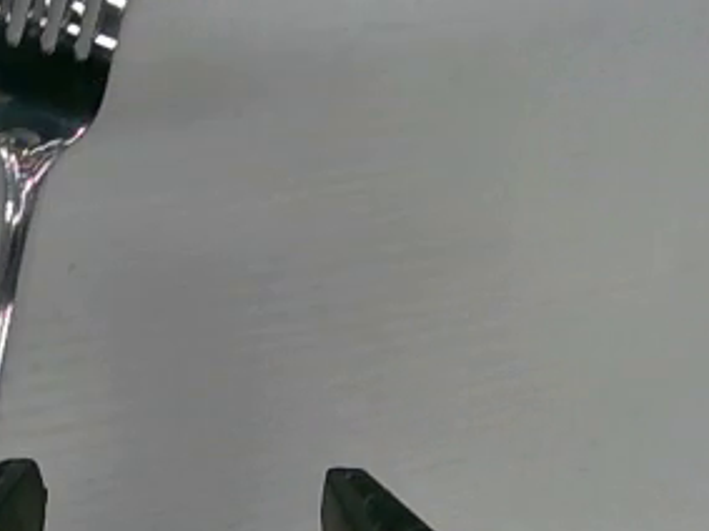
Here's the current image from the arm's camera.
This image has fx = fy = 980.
does the fork at (43,31) sit further than 350 mm away from the lens
(yes/no)
no

does the point at (113,164) sit further than 100 mm away from the lens
(yes/no)
yes

does the point at (131,309) sit further than 500 mm away from the lens
(yes/no)
no

does the point at (474,199) sit further than 500 mm away from the lens
(yes/no)
no

